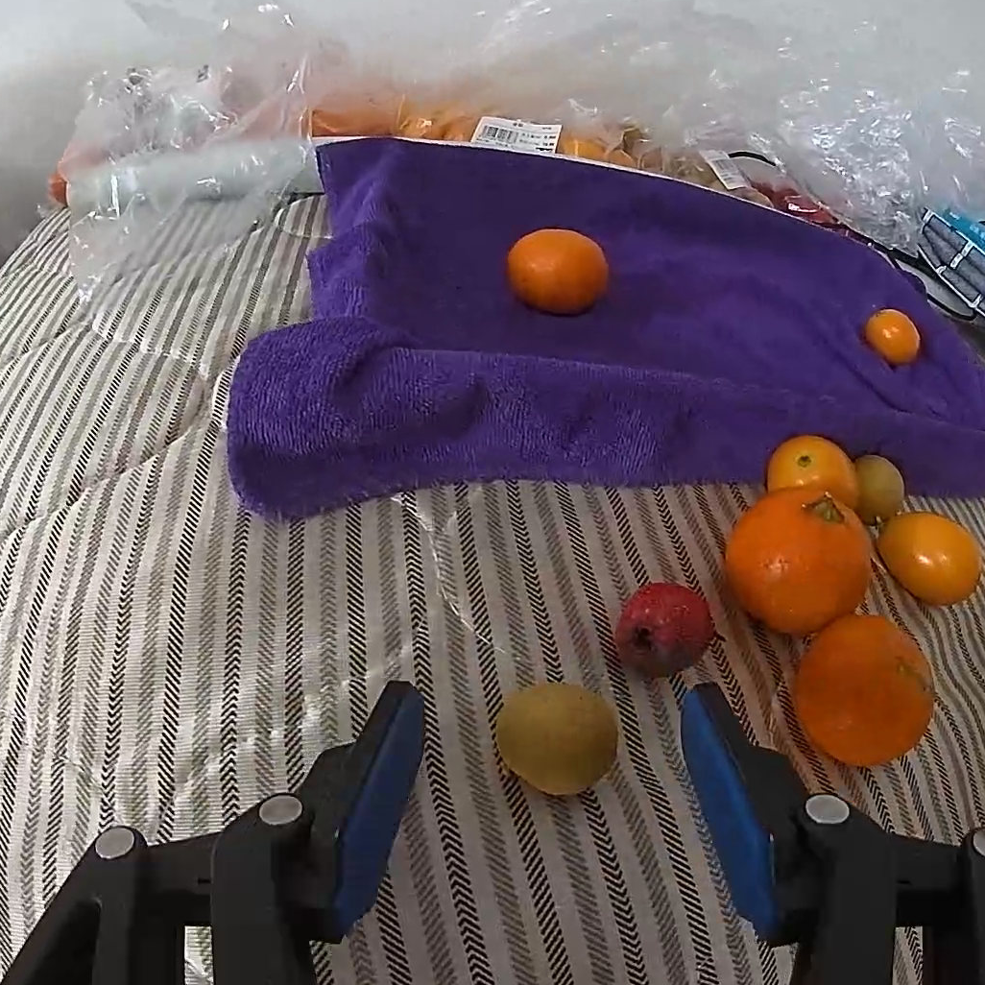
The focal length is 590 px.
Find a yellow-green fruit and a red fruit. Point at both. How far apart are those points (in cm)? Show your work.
Yellow-green fruit: pixel (554, 734), depth ≈ 11.5 cm
Red fruit: pixel (666, 631), depth ≈ 13.4 cm
Difference in the image plane ≈ 3.2 cm
Depth difference = 13.4 − 11.5 = 1.9 cm
Straight-line distance = √(difference in the image plane² + depth difference²) = √(3.2² + 1.9²) = 3.7 cm
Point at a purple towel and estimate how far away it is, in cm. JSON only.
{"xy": [719, 345], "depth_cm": 24.3}
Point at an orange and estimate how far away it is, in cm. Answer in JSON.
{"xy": [863, 700], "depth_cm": 12.5}
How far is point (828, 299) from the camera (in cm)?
30.7
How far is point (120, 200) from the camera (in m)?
0.171
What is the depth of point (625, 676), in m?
0.145
